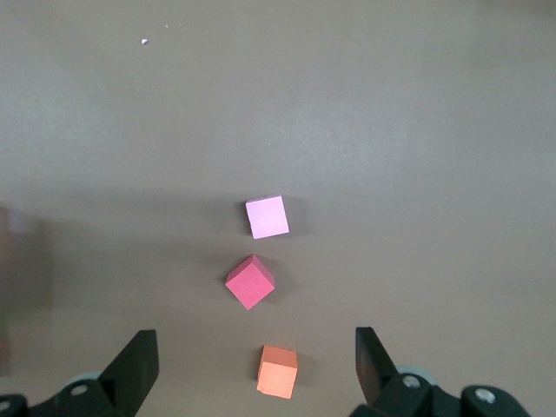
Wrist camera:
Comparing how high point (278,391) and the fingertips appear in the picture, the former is lower.
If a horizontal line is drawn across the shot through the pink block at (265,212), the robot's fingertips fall below it.
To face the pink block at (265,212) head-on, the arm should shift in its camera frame up.
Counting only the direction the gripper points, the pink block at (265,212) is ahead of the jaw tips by 38.5 centimetres.
